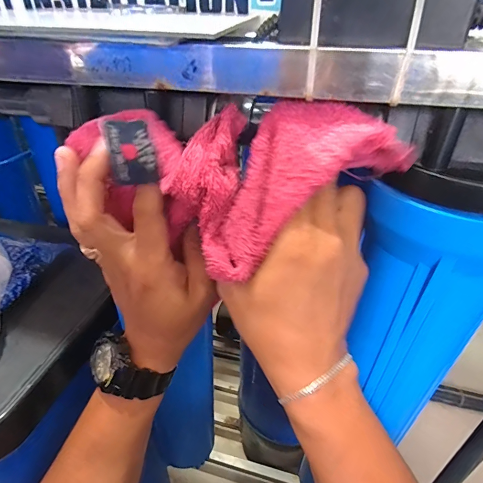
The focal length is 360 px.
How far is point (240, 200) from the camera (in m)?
0.184
